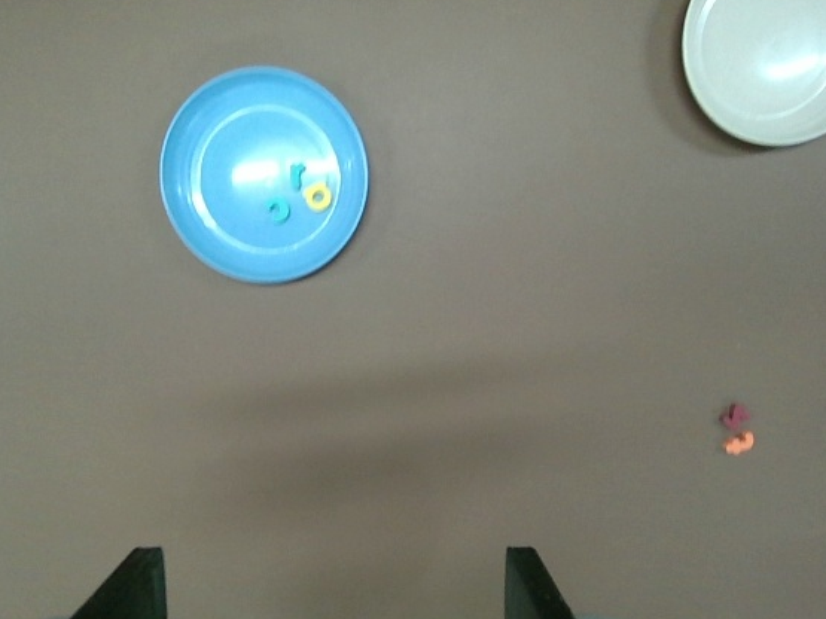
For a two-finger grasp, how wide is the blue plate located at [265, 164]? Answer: Around 7.7 inches.
